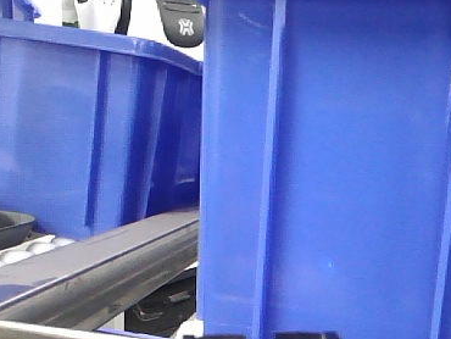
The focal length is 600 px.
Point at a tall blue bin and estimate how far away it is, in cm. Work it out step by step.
Position in the image: (72, 126)
Edge pixels: (14, 209), (39, 25)
Apparent span = √((39 − 14)² + (209 − 25)²) = 186 px
Actual span ≈ 15.4 cm
Distance from the camera = focal length × actual span ÷ apparent span = 600 × 15.4 ÷ 186 = 49.7 cm
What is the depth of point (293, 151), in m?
0.224
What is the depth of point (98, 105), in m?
0.482
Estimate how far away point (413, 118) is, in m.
0.214
